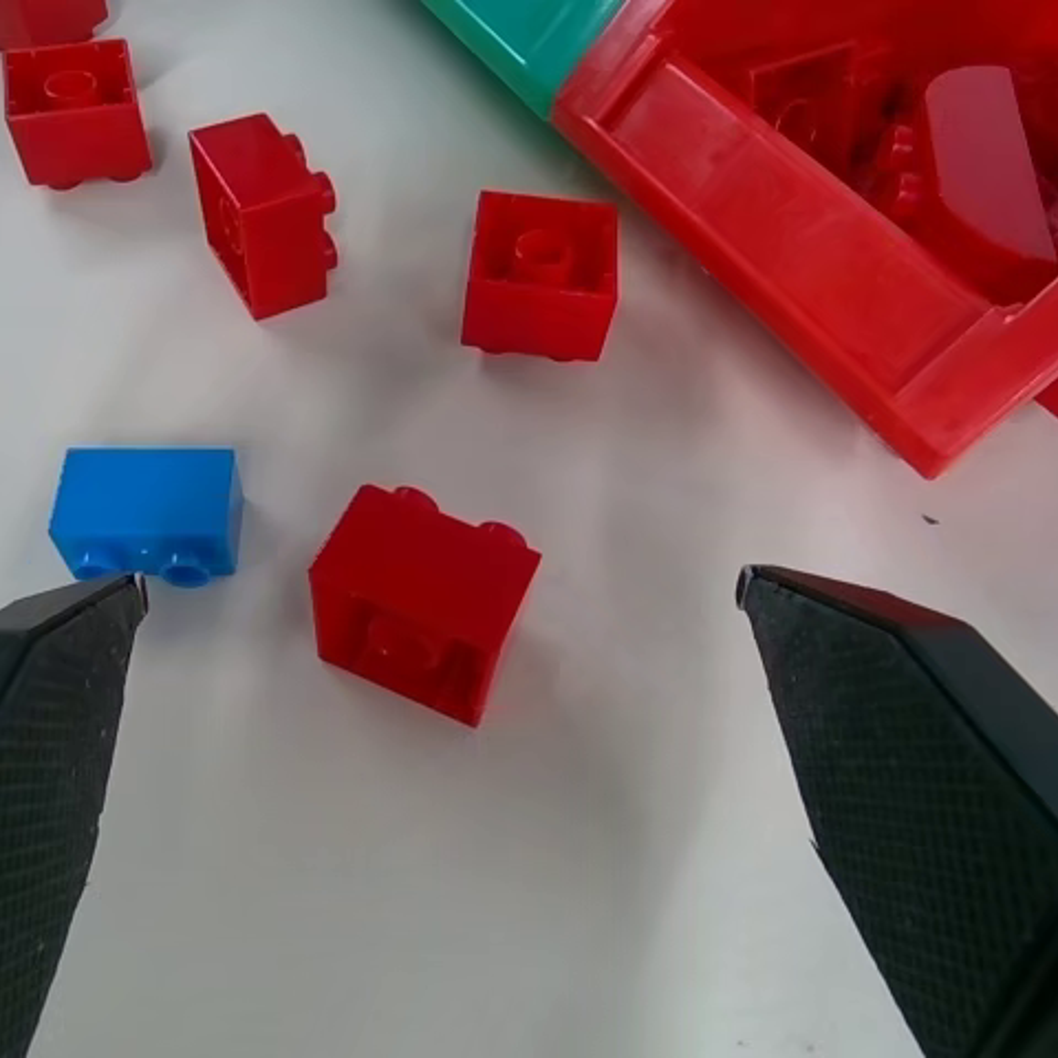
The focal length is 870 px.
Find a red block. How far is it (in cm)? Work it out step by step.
Pixel: (415, 589)
Edge pixels: (317, 558), (508, 633)
Span in pixels = √((508 - 317)² + (633 - 558)²) = 205 px
True span ≈ 3.2 cm
Distance = focal length · true span / span in pixels = 870 · 3.2 / 205 = 13.6 cm
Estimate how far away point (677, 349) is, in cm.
20.5
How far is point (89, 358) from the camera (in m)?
0.201
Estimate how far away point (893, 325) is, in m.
0.157
